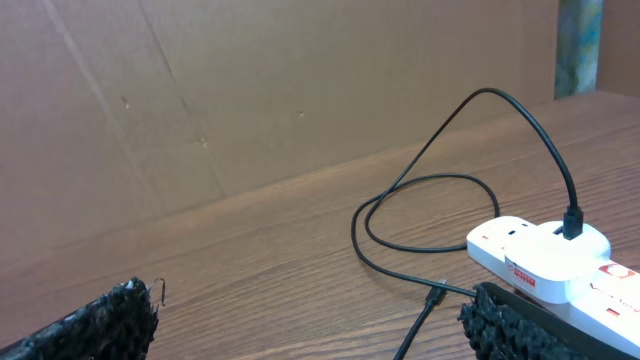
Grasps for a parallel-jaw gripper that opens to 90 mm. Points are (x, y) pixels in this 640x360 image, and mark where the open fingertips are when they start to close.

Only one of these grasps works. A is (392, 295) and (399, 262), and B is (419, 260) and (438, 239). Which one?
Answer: A

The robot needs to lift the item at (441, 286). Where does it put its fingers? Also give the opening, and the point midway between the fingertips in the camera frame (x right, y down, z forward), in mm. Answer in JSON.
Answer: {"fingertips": [[394, 288], [408, 271]], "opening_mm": 26, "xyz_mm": [86, 104, 330]}

